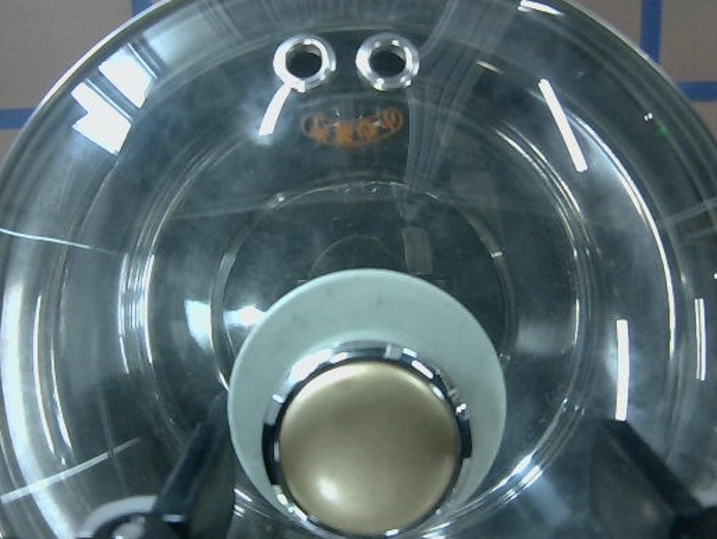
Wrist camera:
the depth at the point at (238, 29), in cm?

18.5cm

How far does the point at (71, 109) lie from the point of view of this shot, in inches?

7.3in

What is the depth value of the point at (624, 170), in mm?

192mm

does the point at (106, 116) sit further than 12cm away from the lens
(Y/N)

Y

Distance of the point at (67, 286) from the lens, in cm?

20.0cm

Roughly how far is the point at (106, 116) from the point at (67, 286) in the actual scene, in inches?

2.1in

